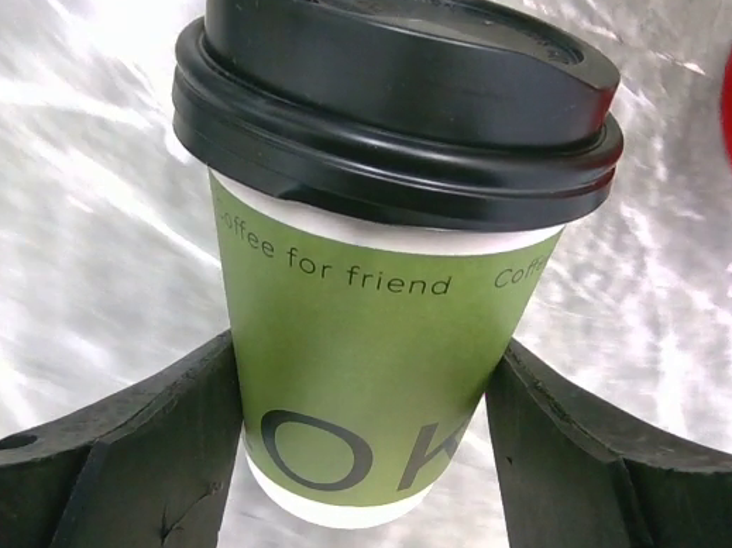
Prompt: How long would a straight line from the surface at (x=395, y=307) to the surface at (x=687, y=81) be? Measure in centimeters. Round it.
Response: 19 centimeters

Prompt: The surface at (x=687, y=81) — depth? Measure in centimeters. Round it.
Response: 21 centimeters

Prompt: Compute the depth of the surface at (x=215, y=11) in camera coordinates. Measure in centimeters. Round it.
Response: 8 centimeters

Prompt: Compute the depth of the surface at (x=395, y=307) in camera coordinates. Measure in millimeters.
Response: 95 millimeters

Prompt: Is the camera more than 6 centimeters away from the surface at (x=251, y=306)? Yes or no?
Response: Yes

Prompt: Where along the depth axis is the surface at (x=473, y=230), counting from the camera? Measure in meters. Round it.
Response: 0.08 meters

